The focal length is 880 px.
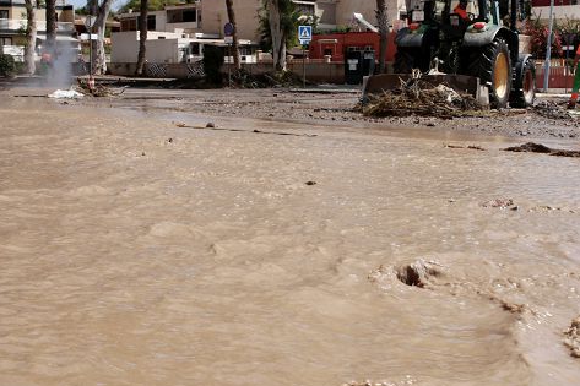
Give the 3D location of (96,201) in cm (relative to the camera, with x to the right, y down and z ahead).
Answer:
(-148, 6, 696)

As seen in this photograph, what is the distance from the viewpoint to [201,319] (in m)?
3.88

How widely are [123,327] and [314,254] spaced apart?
1624 mm

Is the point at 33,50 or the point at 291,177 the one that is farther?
the point at 33,50

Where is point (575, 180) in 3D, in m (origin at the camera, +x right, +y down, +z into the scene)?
(2.80, -0.12, 8.41)

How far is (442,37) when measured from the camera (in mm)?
18428

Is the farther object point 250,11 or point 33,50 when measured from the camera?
point 250,11

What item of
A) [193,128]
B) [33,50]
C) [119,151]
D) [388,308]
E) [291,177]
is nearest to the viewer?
[388,308]

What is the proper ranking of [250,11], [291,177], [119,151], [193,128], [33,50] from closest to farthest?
1. [291,177]
2. [119,151]
3. [193,128]
4. [33,50]
5. [250,11]

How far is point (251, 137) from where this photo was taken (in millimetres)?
13117

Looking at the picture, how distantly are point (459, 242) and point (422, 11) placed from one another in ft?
49.9

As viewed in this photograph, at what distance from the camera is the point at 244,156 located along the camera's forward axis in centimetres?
1031

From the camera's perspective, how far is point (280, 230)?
580 cm

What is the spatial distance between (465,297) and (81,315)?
1795 mm

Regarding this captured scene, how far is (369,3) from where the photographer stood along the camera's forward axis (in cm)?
6524

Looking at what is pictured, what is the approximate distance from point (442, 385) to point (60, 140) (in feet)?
31.7

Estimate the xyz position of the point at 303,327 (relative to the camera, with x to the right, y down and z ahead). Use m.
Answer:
(0.06, 0.58, 3.78)

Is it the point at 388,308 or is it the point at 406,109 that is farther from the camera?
the point at 406,109

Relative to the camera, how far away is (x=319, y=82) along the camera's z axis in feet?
143

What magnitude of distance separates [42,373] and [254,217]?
3.15 metres

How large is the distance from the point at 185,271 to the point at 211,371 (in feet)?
5.00

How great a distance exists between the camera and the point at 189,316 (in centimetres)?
392

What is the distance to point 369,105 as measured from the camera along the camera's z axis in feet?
59.7
